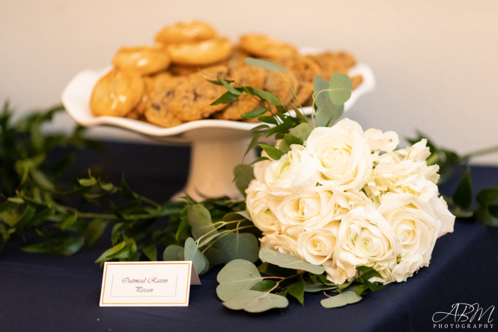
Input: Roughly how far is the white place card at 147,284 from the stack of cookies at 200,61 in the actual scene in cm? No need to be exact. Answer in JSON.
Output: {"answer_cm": 31}
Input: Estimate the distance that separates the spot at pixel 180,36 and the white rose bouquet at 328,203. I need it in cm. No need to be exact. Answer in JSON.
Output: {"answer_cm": 33}
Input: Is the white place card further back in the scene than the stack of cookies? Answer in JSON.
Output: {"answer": false}
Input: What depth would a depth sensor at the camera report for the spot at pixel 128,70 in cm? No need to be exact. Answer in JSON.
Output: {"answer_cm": 76}
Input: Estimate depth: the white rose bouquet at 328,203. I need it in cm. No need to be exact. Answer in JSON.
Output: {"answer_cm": 55}
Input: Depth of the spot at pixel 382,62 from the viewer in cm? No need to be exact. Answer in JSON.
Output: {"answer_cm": 96}
